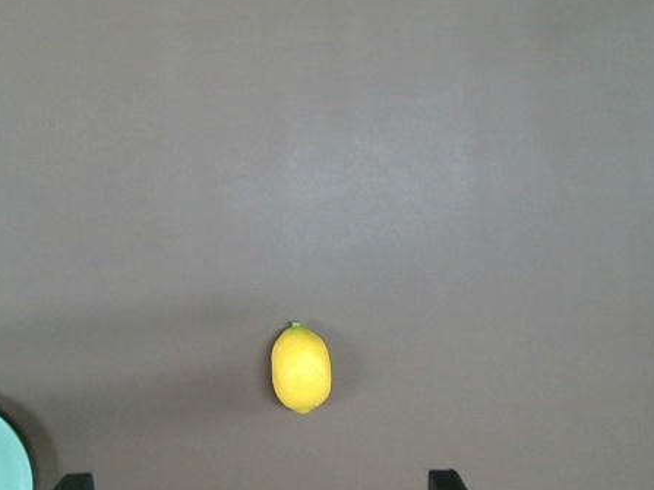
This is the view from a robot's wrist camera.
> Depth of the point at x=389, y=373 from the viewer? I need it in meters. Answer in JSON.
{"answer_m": 0.613}
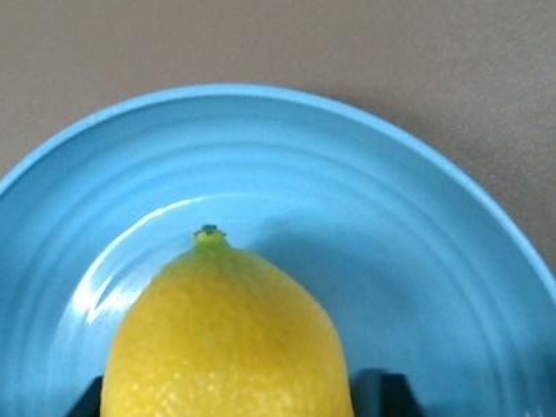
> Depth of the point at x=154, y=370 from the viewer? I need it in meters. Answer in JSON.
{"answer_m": 0.114}
